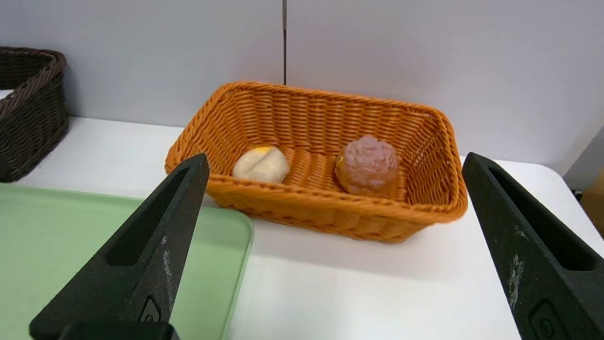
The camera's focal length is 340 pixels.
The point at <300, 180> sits 43 cm from the camera.
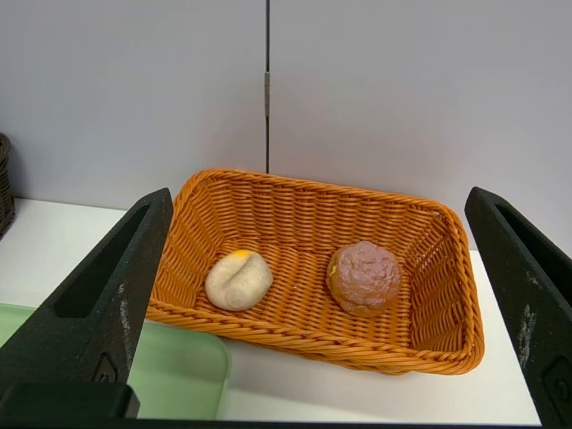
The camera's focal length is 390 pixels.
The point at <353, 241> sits 44 cm from the camera.
